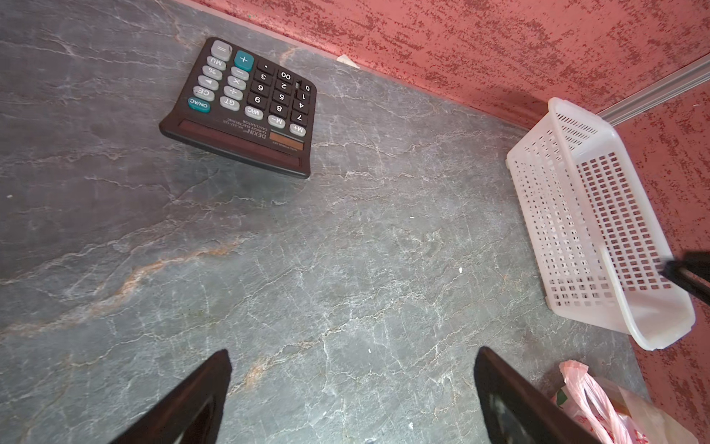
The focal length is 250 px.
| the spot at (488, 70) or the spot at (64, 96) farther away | the spot at (488, 70) |
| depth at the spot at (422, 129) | 393 mm |
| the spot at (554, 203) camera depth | 387 mm |
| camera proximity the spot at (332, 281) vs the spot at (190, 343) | the spot at (190, 343) |
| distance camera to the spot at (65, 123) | 193 mm |
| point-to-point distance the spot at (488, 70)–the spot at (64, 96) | 535 mm |
